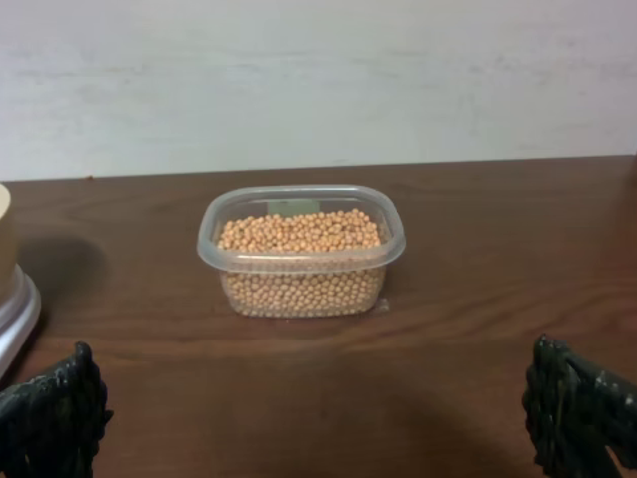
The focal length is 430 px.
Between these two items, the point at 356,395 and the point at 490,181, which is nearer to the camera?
the point at 356,395

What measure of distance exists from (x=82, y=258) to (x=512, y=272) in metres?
0.416

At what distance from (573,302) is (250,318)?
273 millimetres

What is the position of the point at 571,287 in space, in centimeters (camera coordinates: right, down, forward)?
(22.3, 4.3, 38.4)

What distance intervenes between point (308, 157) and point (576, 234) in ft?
1.118

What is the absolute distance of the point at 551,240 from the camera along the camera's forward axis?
45.1cm

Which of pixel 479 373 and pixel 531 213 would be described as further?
pixel 531 213

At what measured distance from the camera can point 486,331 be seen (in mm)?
337

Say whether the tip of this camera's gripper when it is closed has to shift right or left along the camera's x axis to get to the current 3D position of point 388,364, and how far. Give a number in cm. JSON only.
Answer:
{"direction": "right", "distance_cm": 5.2}

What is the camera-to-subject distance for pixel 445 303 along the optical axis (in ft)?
1.199

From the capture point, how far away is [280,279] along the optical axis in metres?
0.313

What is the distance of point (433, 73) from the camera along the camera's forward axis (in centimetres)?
56.5

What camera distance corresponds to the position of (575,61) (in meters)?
0.578

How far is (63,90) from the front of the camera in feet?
1.717

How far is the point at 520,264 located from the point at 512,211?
4.41 inches

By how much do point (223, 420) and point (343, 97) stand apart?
43.4cm

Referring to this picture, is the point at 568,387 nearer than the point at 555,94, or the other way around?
the point at 568,387

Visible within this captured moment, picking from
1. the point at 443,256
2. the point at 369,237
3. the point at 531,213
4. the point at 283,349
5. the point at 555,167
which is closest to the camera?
the point at 283,349

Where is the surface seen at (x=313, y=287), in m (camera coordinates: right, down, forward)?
(-0.004, 0.036, 0.319)

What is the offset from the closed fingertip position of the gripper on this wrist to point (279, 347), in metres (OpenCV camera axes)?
(-0.027, 0.047, 0.227)

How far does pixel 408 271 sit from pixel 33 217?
43.1 cm

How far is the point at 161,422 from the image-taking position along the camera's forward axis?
26.8 cm

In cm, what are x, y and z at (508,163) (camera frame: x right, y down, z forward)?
(27.4, -10.8, 62.4)

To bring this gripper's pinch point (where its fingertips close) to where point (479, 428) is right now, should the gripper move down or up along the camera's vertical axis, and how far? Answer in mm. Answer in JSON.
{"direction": "down", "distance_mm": 81}

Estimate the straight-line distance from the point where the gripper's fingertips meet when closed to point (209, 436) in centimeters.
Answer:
19.6

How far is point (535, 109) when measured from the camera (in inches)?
23.89

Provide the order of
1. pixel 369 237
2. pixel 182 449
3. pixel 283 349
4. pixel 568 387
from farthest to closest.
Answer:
pixel 369 237
pixel 283 349
pixel 182 449
pixel 568 387
